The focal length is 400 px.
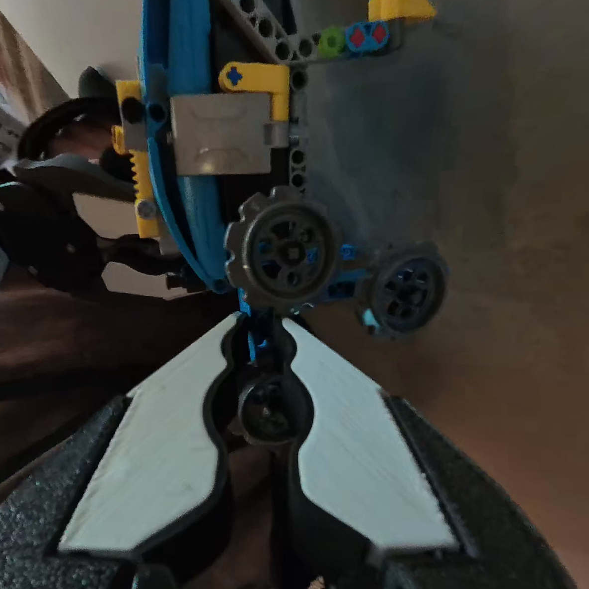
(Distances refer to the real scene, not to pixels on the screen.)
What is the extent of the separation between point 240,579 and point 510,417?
0.853 feet

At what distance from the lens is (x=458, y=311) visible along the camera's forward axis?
8.56 inches

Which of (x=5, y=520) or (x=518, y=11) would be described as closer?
(x=5, y=520)

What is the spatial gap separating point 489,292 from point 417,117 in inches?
3.32

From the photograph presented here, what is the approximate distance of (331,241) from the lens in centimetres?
13.0

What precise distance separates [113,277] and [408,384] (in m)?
0.206

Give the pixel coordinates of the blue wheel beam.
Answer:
(338, 287)

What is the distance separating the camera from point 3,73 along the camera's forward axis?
102.00 inches

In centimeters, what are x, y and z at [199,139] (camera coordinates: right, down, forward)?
(-3.2, -5.0, 14.0)

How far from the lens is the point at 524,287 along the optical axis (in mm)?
188

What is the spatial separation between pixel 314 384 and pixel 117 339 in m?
0.307

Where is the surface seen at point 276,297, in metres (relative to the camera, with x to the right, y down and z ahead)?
(-0.006, 0.002, 0.128)

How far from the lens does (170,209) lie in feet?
0.477

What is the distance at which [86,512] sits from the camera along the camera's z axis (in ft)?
0.199

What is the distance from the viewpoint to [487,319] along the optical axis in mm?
208

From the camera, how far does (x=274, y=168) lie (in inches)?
5.98

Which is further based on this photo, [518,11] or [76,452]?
[518,11]

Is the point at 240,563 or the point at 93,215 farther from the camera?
the point at 240,563
